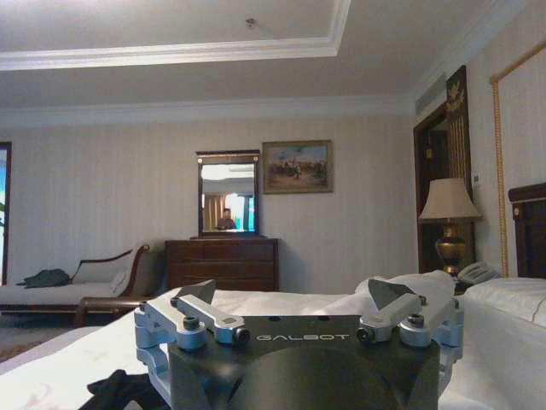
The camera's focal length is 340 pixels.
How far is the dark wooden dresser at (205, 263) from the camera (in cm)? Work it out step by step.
True size ≈ 110.5 cm
Edge pixels: (166, 263), (277, 263)
Size in the image = 277 - 166 = 111 px
Distance = focal length · true size / size in the image = 340 · 110.5 / 111 = 338.5 cm
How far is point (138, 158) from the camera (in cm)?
391.0
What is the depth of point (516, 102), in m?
2.043
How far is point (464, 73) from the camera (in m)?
2.632
